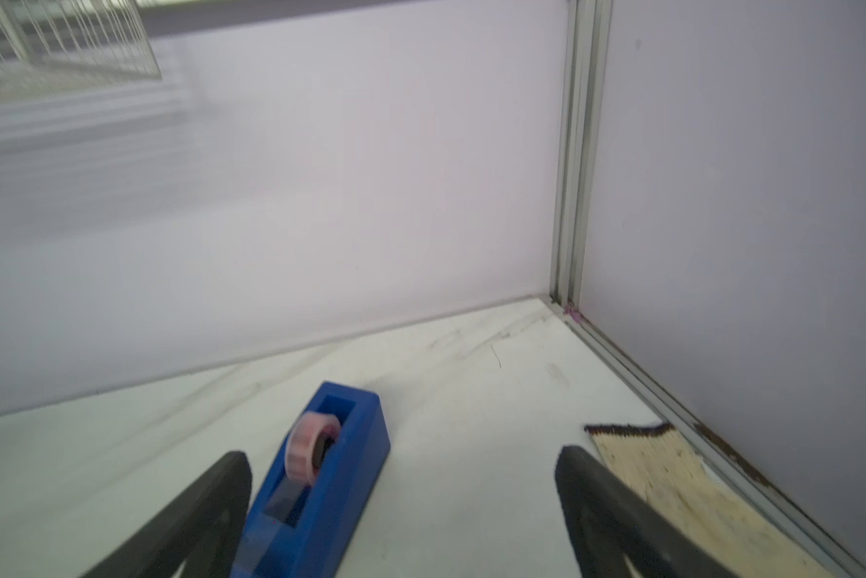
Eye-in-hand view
Suppose the dark blue tape dispenser located at (322, 475) got nudged directly toward the cream glove located at (669, 479). Would it move to the left or right in the image? right
In the horizontal range covered by the dark blue tape dispenser located at (322, 475) and the cream glove located at (669, 479), is the cream glove located at (669, 479) at the left or right end? right
